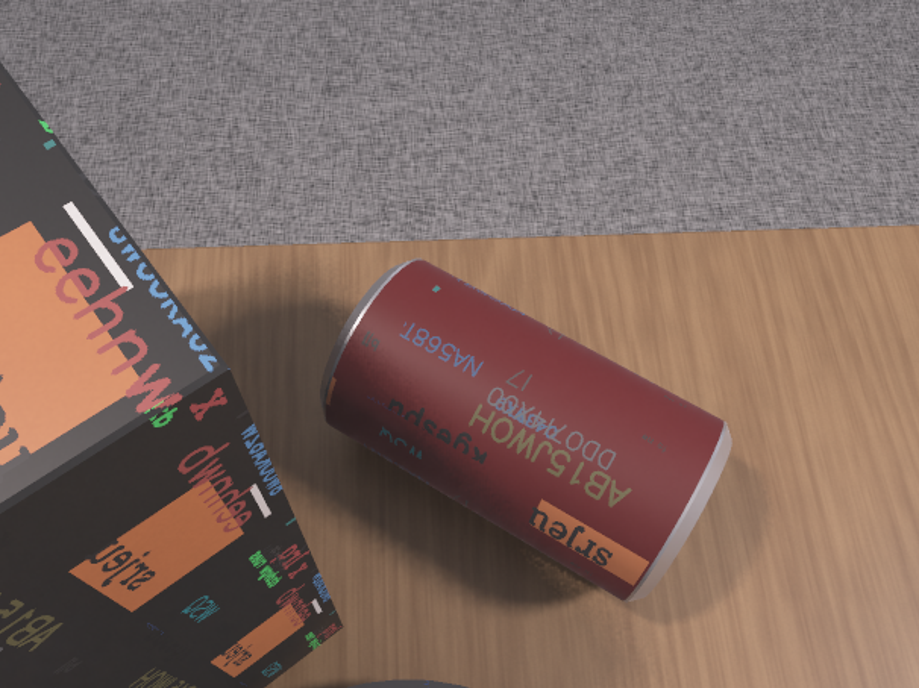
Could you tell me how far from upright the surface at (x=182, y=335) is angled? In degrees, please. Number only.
90
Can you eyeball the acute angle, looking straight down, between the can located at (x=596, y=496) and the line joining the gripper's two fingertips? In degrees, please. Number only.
30
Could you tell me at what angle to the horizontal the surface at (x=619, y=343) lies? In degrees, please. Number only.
0
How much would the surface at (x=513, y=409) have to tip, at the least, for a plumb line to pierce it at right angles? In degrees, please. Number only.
18
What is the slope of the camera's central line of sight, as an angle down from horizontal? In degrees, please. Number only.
62
